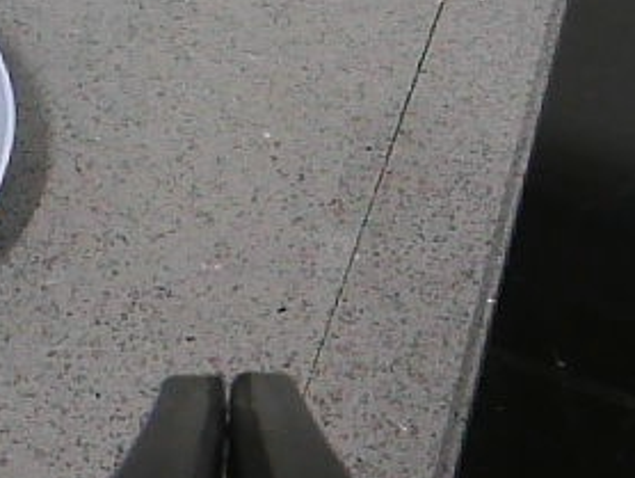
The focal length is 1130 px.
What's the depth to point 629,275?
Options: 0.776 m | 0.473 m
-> 0.473 m
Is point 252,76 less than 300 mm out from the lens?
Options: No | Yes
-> No
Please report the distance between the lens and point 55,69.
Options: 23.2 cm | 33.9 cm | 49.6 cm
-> 49.6 cm
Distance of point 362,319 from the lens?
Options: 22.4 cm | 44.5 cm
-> 44.5 cm
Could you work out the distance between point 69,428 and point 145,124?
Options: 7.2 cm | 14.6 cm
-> 14.6 cm
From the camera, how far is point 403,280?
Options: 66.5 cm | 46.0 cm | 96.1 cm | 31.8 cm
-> 46.0 cm
